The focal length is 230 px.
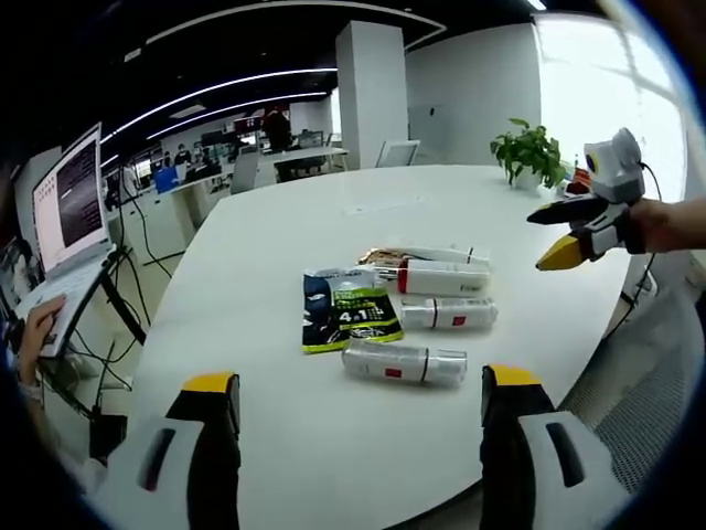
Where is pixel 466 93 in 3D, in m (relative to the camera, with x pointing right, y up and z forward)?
(1.423, 2.262, 2.225)

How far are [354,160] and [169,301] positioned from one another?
2.96 metres

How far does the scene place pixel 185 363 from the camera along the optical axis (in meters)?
0.22

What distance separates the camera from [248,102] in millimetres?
4379

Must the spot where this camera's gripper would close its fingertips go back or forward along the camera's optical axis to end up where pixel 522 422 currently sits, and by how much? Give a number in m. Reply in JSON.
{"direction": "back", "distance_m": 0.072}

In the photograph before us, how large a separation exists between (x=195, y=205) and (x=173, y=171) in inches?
22.75

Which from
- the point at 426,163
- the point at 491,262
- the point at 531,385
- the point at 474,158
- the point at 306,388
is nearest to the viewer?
the point at 531,385

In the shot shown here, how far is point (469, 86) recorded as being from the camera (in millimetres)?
2126

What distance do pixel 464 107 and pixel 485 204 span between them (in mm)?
2746

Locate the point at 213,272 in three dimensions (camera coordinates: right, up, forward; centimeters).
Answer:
(-29.4, -1.6, 40.7)

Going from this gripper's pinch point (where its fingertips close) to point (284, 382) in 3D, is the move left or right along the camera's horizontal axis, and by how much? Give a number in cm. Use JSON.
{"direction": "left", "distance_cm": 7.7}

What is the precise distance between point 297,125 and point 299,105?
59.4 cm

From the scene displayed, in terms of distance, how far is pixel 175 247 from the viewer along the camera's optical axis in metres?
2.02

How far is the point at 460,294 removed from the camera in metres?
0.30

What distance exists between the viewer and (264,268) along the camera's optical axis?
0.41 meters

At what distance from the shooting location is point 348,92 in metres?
2.45

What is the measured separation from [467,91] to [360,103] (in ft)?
4.78

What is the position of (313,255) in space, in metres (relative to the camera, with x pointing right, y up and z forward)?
(-0.084, 0.017, 0.434)

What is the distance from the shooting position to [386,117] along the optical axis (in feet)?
8.56

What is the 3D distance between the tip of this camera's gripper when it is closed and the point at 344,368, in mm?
125

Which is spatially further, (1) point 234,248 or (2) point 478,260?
(1) point 234,248

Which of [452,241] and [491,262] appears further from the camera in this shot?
[452,241]

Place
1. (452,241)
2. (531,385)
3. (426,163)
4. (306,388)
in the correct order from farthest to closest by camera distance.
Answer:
(426,163)
(452,241)
(306,388)
(531,385)

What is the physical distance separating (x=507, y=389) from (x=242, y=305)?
349 millimetres

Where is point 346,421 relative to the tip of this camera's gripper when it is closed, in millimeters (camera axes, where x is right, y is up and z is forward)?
(-8, -94, 56)

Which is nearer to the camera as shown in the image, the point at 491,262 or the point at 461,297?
the point at 461,297

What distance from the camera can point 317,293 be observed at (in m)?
0.33
